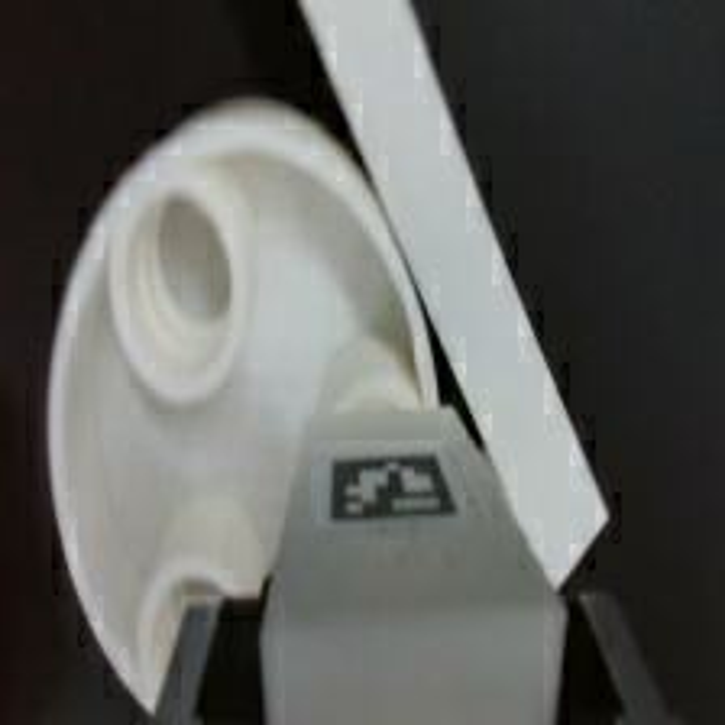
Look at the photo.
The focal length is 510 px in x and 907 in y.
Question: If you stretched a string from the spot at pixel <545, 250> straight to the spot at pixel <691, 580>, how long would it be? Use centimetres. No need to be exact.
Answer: Approximately 9 centimetres

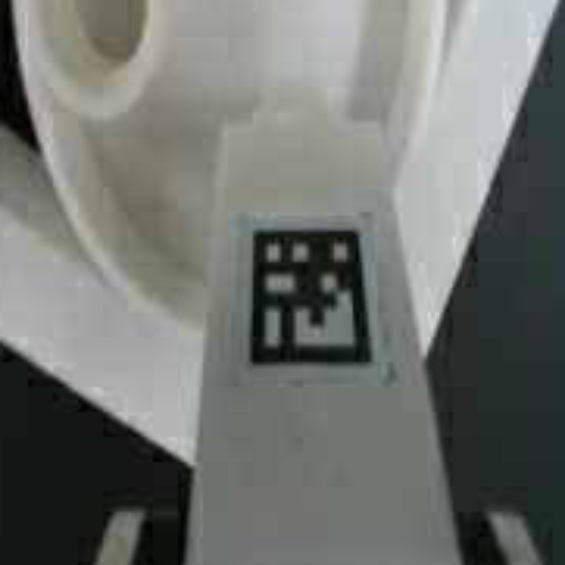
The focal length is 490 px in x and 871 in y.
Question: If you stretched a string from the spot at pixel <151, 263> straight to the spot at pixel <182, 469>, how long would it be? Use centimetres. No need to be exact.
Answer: Approximately 5 centimetres

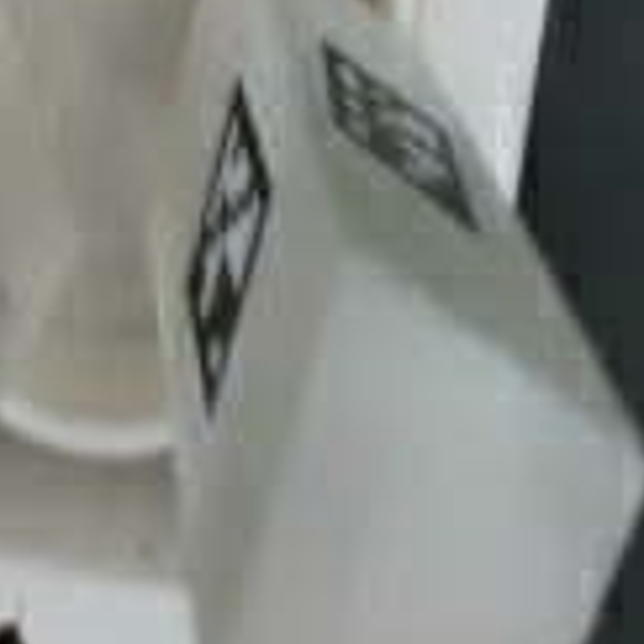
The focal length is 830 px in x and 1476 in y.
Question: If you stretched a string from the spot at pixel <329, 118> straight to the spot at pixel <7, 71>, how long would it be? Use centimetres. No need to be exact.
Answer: Approximately 6 centimetres

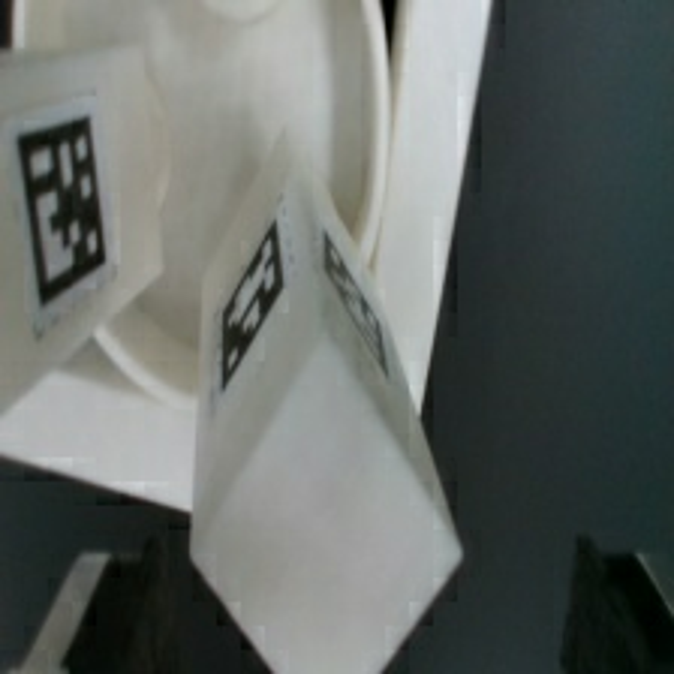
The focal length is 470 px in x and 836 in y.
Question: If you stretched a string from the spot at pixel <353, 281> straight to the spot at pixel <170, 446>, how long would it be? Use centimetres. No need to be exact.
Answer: Approximately 7 centimetres

